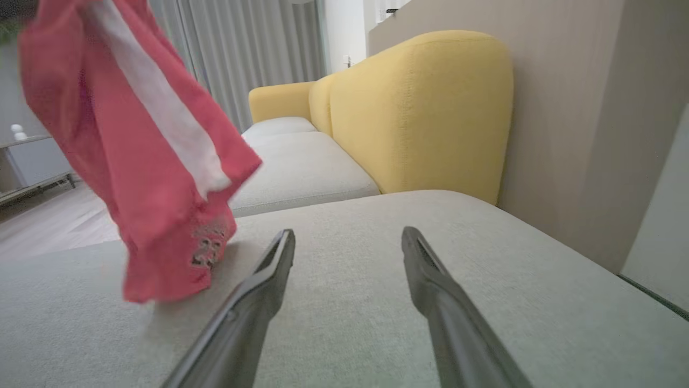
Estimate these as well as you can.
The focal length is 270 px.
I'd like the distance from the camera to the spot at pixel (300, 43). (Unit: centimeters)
Approximately 322.6 cm.
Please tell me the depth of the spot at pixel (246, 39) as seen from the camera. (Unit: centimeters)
309.5 cm.
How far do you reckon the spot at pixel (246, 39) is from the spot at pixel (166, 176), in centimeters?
I'd say 367.7 cm.
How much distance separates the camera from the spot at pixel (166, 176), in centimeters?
It's about 21.9 cm away.
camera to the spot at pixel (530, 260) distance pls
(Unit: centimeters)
I'd say 31.3 cm.
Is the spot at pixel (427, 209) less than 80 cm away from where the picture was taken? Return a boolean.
true
